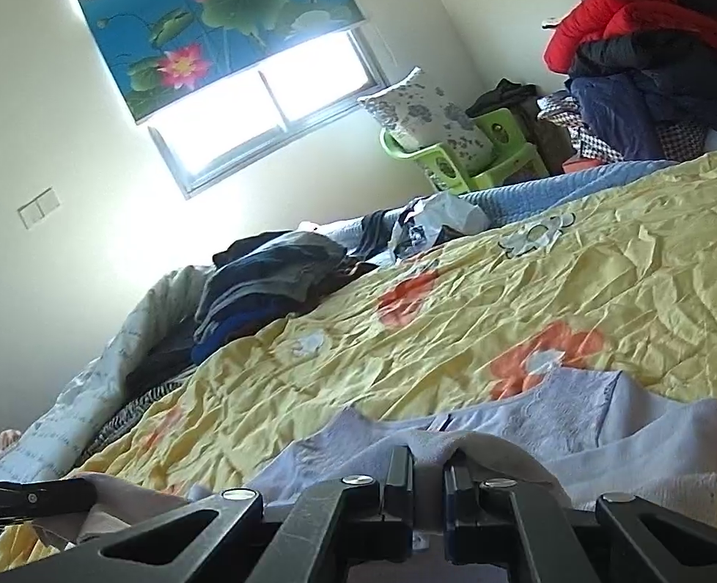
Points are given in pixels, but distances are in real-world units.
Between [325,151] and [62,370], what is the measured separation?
4.996 ft

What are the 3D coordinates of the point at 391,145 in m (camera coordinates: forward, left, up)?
(2.313, -0.135, 0.632)

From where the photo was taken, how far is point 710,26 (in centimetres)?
115.3

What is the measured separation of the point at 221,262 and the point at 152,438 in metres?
0.633

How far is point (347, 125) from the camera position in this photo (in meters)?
2.541

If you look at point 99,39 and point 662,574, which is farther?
point 99,39

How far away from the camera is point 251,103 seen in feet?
7.848

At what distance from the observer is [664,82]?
120.9 cm

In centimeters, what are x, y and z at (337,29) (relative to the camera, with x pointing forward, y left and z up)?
(250.6, 13.1, 130.1)

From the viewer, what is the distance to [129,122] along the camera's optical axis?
2144mm

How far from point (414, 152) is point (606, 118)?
0.961 m

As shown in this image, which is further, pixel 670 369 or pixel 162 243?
pixel 162 243

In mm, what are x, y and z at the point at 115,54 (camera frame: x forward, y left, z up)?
(2092, 1093, 1049)

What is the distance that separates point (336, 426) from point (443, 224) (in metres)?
0.530

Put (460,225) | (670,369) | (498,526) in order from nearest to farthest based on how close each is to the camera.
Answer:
(498,526) < (670,369) < (460,225)

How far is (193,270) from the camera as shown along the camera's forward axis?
1410 millimetres

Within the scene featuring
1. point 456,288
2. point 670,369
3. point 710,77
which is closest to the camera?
point 670,369

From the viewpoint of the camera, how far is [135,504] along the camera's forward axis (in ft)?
0.889

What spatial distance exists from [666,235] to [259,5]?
2411 mm

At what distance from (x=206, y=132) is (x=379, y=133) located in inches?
31.87

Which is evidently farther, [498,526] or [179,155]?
[179,155]

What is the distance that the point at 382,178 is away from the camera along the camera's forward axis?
2.608m

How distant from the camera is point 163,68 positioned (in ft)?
7.166
